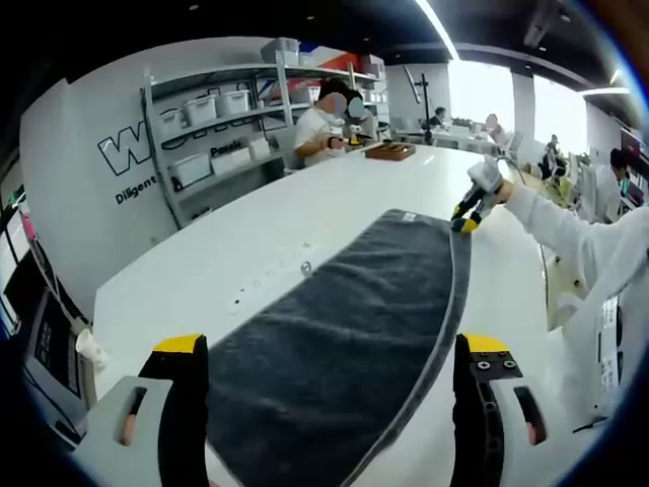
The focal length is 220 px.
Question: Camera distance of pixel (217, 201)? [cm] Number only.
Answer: 235.0

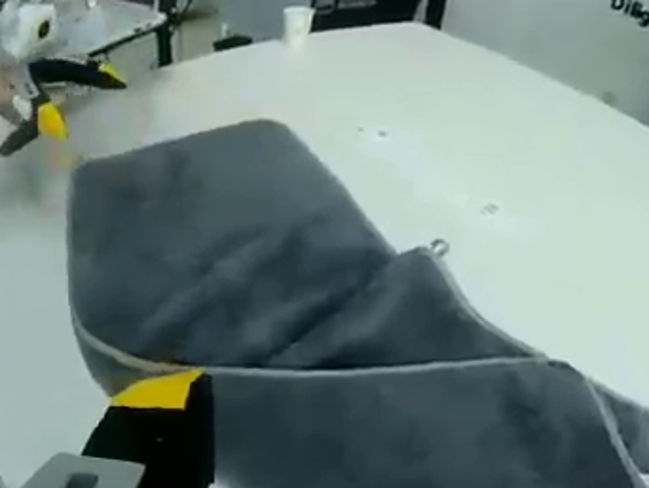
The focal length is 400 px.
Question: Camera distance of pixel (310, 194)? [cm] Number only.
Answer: 45.1

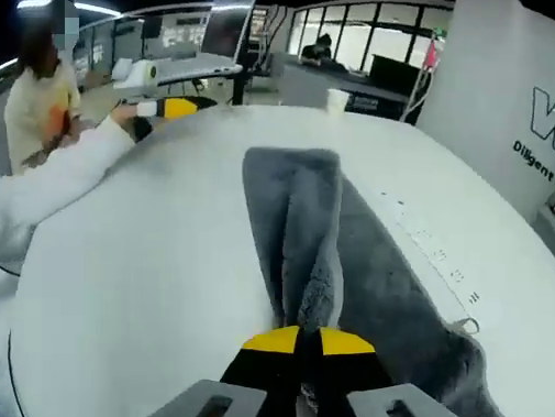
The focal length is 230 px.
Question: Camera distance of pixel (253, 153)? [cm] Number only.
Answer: 39.0

